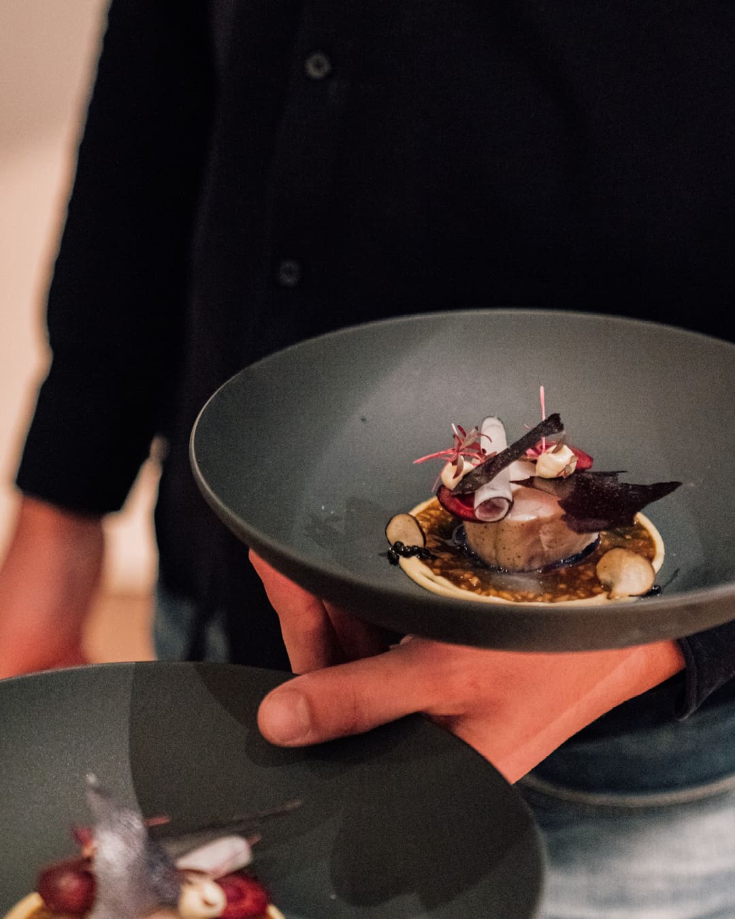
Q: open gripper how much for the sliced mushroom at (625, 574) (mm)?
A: 20 mm
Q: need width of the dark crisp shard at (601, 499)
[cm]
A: 2.0 cm
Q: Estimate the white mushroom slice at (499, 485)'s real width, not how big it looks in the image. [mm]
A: 11 mm
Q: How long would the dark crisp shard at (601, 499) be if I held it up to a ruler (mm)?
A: 53 mm
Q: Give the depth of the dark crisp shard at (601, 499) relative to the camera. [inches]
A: 19.7 in
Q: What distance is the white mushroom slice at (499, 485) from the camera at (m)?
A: 0.516 m
